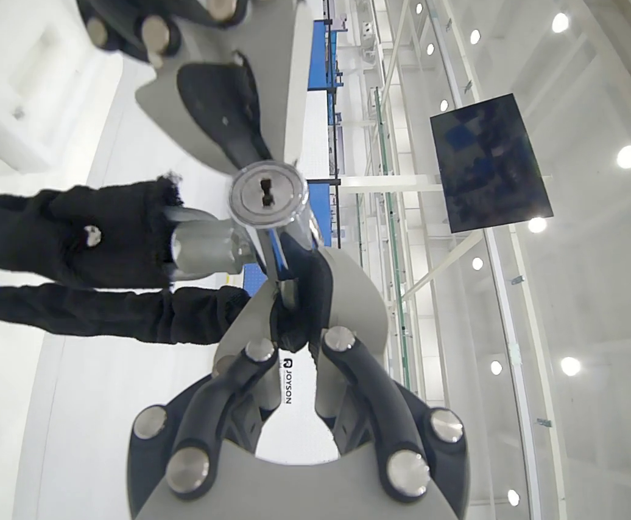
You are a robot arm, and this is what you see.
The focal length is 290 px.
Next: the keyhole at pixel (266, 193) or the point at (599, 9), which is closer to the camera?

keyhole at pixel (266, 193)

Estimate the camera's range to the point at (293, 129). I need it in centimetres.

9.9

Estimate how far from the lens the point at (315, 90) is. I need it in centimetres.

338.4

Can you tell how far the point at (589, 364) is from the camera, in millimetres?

3042

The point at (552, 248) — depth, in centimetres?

345.1

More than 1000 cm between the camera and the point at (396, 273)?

No

